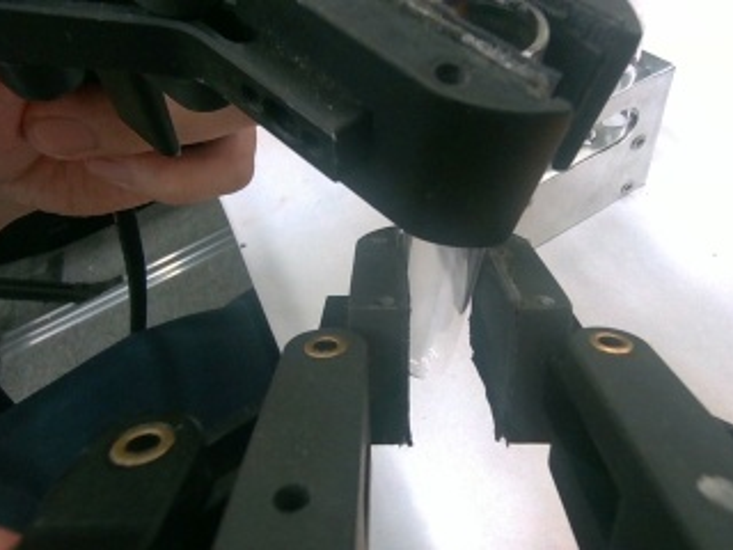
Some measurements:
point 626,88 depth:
8.5 inches
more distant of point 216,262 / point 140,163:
point 216,262
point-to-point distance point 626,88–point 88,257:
57.0 inches
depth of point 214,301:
47.2 inches
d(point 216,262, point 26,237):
20.5 inches
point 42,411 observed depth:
12.6 inches
